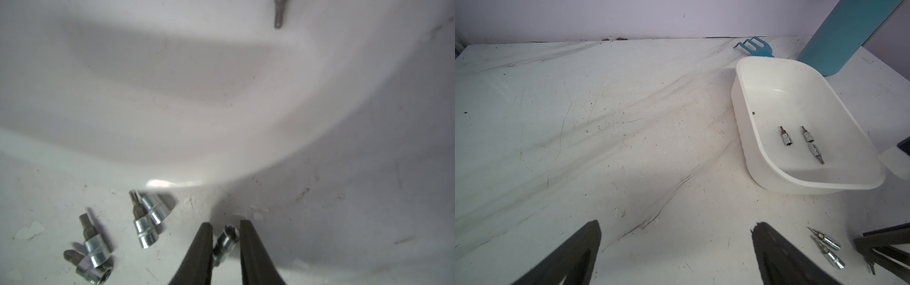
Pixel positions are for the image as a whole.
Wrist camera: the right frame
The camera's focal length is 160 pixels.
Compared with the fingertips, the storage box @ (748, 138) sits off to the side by 10.5 centimetres to the right.
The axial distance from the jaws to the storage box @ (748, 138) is 15.5 centimetres.
